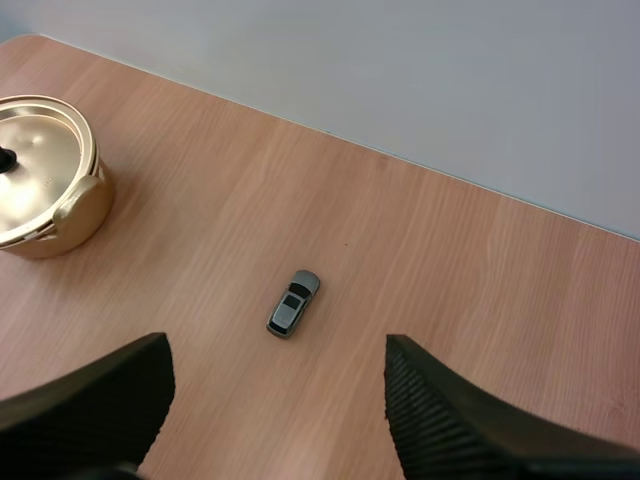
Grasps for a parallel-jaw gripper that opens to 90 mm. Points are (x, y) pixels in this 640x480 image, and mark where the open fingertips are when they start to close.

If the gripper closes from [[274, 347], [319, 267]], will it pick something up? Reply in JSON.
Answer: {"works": true}

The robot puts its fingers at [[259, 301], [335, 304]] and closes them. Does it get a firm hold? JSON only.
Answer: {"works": true}

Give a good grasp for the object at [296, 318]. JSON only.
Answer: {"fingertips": [[273, 294], [317, 316]]}

